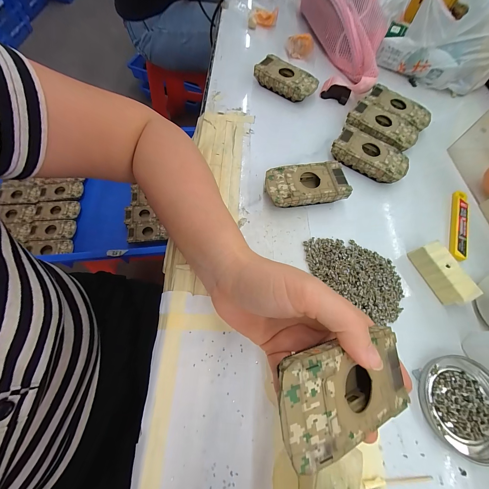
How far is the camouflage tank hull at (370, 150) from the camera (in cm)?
31.2
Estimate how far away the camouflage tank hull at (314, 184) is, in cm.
28.5
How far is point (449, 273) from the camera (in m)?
0.238
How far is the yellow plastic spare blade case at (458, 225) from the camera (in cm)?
28.8
